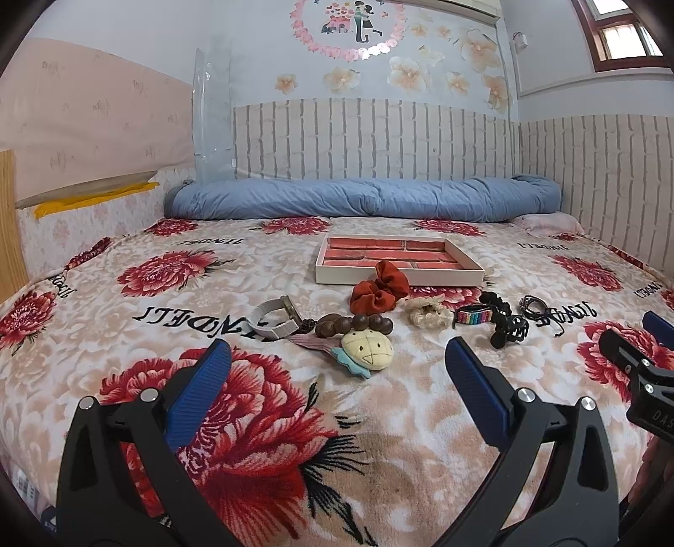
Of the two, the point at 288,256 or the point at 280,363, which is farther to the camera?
the point at 288,256

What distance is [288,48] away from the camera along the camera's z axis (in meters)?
1.11

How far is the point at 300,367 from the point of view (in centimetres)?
27.1

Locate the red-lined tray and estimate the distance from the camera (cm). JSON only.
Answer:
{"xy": [428, 257], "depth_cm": 61.2}

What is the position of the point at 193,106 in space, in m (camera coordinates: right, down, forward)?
(-0.848, -0.955, 1.148)

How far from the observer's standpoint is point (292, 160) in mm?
1383

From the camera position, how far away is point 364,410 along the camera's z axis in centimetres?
21.1

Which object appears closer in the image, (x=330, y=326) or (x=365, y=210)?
(x=330, y=326)

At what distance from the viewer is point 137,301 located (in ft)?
1.25

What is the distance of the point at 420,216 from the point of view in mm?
1044

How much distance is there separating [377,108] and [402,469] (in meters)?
1.55

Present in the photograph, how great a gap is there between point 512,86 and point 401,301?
1820mm

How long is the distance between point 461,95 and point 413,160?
56.4 centimetres

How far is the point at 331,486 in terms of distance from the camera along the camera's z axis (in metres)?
0.14

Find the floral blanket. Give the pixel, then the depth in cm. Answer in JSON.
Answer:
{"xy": [270, 396], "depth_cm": 22.5}

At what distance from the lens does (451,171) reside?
138.9 centimetres

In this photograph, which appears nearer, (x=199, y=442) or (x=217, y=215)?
(x=199, y=442)

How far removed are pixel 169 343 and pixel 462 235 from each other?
85.5cm

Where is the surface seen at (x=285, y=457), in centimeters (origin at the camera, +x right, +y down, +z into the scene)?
(-3.9, 14.5, 15.8)
